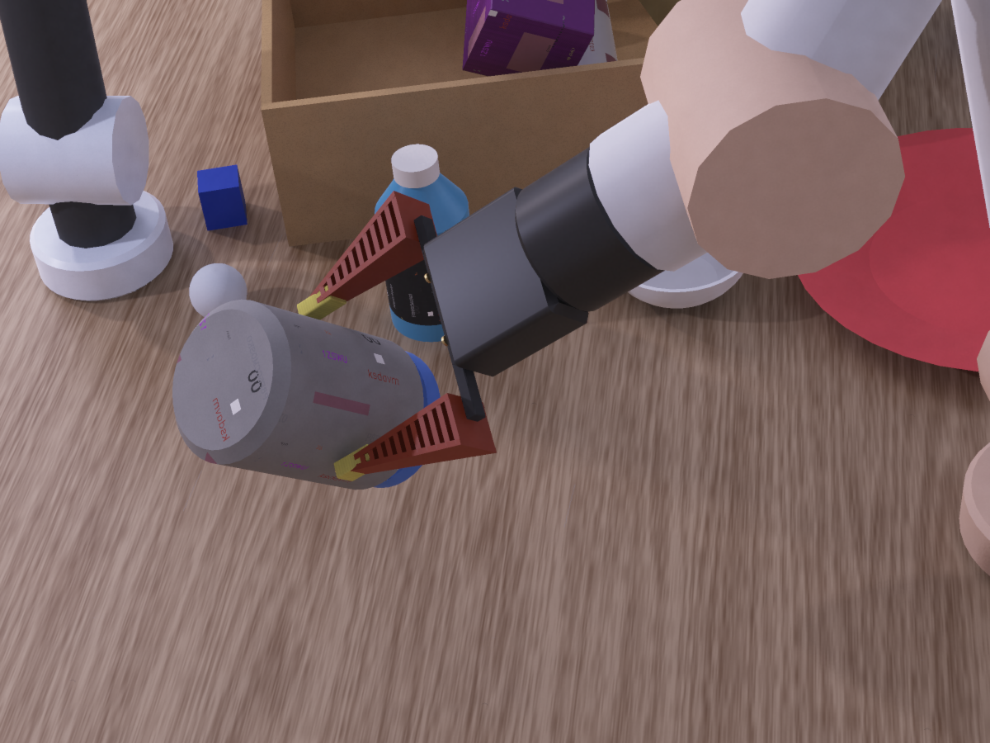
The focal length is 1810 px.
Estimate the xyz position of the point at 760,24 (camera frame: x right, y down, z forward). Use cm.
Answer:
(10.9, -14.2, 74.3)

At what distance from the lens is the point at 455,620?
1053 millimetres

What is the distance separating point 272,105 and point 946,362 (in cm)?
48.2

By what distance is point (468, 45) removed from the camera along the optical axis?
1.274 m

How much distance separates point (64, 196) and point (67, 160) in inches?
1.23

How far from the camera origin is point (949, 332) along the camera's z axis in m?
1.190

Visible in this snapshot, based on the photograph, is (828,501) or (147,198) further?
(147,198)

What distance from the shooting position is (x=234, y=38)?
153.8 centimetres

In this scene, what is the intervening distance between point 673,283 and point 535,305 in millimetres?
448

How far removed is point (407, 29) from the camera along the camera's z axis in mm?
1520

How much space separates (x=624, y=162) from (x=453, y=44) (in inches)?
29.50

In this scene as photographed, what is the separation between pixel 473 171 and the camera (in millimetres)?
1292

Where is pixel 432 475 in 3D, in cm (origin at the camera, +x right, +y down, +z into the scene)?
(-3.9, 6.5, 114.1)

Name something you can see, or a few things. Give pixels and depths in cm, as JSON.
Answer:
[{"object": "block", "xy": [222, 197], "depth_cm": 132.7}, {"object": "ball", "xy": [216, 287], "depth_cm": 124.0}]

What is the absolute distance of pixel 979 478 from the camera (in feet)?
3.456

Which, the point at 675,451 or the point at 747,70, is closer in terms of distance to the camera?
the point at 747,70

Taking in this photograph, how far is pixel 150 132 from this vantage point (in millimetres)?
1445

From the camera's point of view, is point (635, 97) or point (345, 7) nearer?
point (635, 97)
